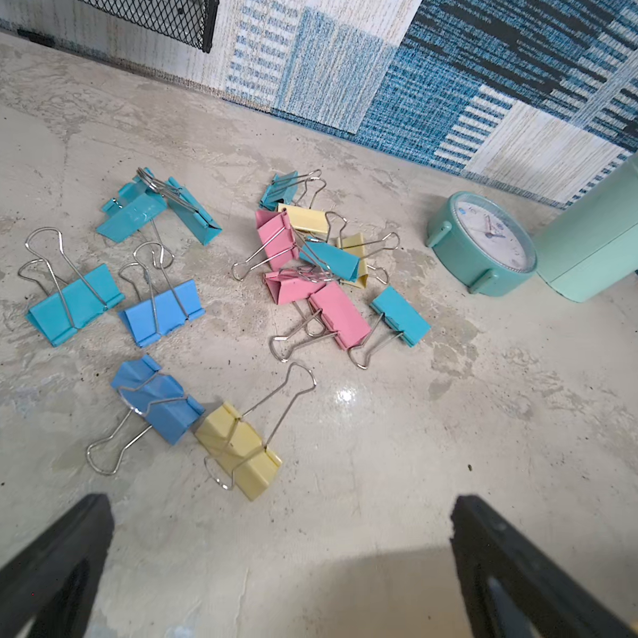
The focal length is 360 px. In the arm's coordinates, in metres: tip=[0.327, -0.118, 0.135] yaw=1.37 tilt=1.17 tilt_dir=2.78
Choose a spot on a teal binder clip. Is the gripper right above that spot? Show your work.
Teal binder clip: pixel (91, 295)
Going straight down, the gripper lands at: (204, 560)
Gap right in the picture ≈ -0.091 m
Gap up in the picture ≈ 0.127 m
Picture right, in the arm's axes = (cos(yaw), sin(yaw)) = (cos(1.37), sin(1.37)) = (0.199, 0.980)
Picture up, in the arm's axes = (-sin(yaw), cos(yaw)) = (-0.980, 0.199)
Move = gap right × picture right + gap up × picture up = -0.091 × (0.199, 0.980) + 0.127 × (-0.980, 0.199) = (-0.143, -0.064) m
Goal = tip + move = (0.327, -0.118) + (-0.143, -0.064) = (0.184, -0.182) m
Length of the move = √((-0.143)² + (-0.064)²) = 0.157 m
Lined up (within 0.02 m)? 0.157 ≥ 0.02, so no
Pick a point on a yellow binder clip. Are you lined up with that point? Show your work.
Yellow binder clip: pixel (236, 448)
Going straight down, the gripper lands at: (204, 560)
Gap right in the picture ≈ 0.008 m
Gap up in the picture ≈ 0.050 m
Picture right, in the arm's axes = (cos(yaw), sin(yaw)) = (cos(1.37), sin(1.37)) = (0.199, 0.980)
Picture up, in the arm's axes = (-sin(yaw), cos(yaw)) = (-0.980, 0.199)
Move = gap right × picture right + gap up × picture up = 0.008 × (0.199, 0.980) + 0.050 × (-0.980, 0.199) = (-0.047, 0.018) m
Goal = tip + move = (0.327, -0.118) + (-0.047, 0.018) = (0.280, -0.100) m
Length of the move = √((-0.047)² + 0.018²) = 0.050 m
Lined up (within 0.02 m)? 0.050 ≥ 0.02, so no
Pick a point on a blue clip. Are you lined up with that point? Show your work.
Blue clip: pixel (154, 317)
Going straight down, the gripper lands at: (204, 560)
Gap right in the picture ≈ -0.051 m
Gap up in the picture ≈ 0.121 m
Picture right, in the arm's axes = (cos(yaw), sin(yaw)) = (cos(1.37), sin(1.37)) = (0.199, 0.980)
Picture up, in the arm's axes = (-sin(yaw), cos(yaw)) = (-0.980, 0.199)
Move = gap right × picture right + gap up × picture up = -0.051 × (0.199, 0.980) + 0.121 × (-0.980, 0.199) = (-0.129, -0.026) m
Goal = tip + move = (0.327, -0.118) + (-0.129, -0.026) = (0.198, -0.144) m
Length of the move = √((-0.129)² + (-0.026)²) = 0.132 m
Lined up (within 0.02 m)? 0.132 ≥ 0.02, so no
